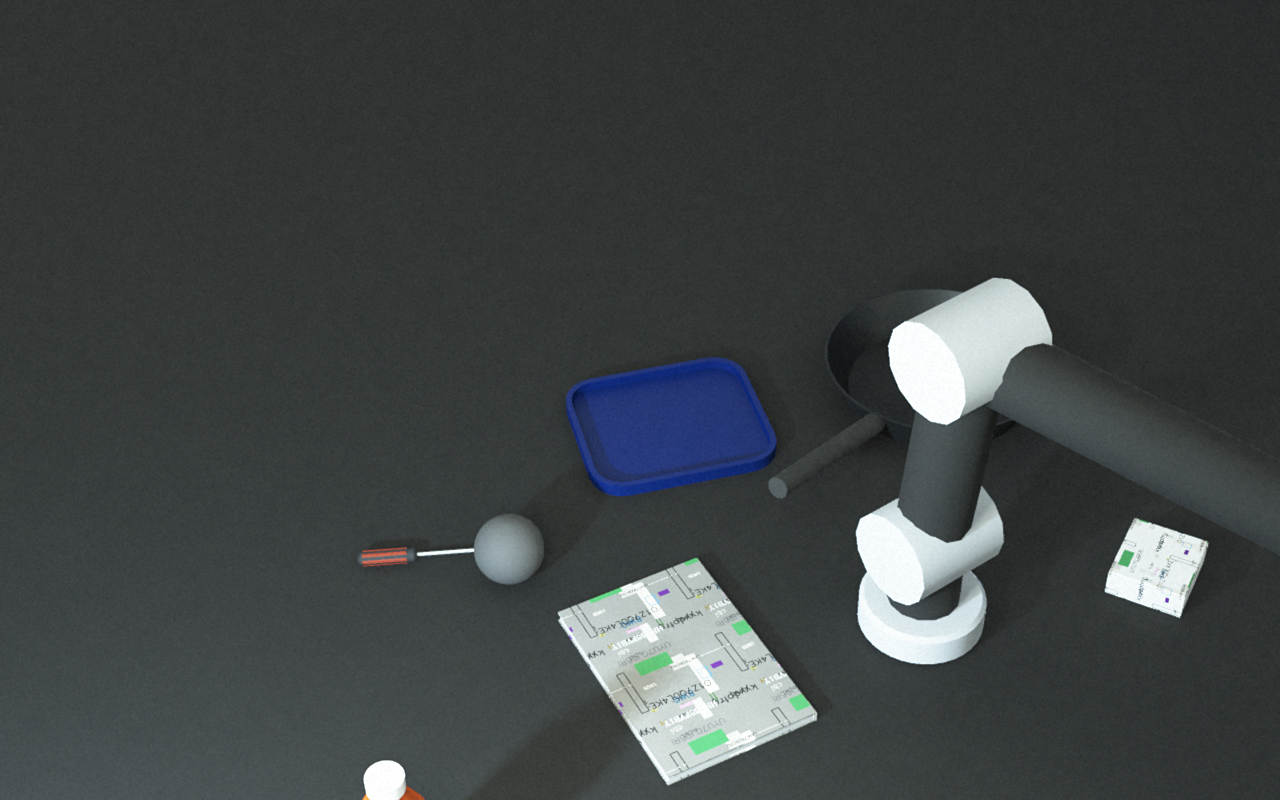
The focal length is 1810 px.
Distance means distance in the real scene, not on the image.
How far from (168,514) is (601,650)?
18.88 inches

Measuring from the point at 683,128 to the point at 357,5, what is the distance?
579mm

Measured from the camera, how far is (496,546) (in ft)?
5.52

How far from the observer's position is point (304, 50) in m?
2.51

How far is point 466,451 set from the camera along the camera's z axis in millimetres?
1870

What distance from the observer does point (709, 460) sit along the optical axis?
1.85 meters

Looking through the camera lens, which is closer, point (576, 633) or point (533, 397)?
point (576, 633)

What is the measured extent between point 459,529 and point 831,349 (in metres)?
0.45

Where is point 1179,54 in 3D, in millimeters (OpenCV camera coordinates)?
(731, -468, 2452)

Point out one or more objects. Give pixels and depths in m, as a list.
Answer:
- screwdriver (398, 555): 1.739 m
- ball (509, 549): 1.680 m

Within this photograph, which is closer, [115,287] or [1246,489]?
[1246,489]

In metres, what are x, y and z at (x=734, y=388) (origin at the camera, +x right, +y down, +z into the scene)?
(0.101, -0.012, 1.933)

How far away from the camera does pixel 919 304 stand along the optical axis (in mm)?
1992

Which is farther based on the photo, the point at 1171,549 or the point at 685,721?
the point at 1171,549

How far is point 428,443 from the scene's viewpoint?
188.0cm

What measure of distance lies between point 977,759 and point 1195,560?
31.0cm

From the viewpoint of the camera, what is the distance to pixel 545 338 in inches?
79.13

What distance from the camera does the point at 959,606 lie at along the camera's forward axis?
164.3cm
